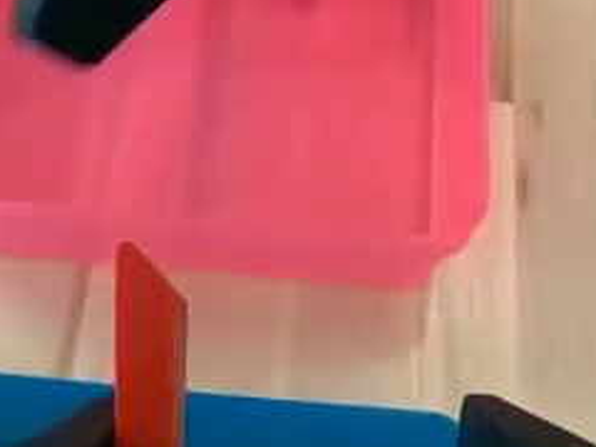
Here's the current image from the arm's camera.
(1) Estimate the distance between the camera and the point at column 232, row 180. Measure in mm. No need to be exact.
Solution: From the look of it, the point at column 232, row 180 is 361 millimeters from the camera.
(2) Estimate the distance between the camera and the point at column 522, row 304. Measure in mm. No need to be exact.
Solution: From the look of it, the point at column 522, row 304 is 336 millimeters from the camera.
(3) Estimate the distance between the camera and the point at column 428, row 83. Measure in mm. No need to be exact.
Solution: From the look of it, the point at column 428, row 83 is 384 millimeters from the camera.
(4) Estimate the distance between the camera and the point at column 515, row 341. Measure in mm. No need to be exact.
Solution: From the look of it, the point at column 515, row 341 is 329 millimeters from the camera.
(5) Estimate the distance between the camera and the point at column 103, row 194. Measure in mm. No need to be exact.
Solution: From the look of it, the point at column 103, row 194 is 357 millimeters from the camera.
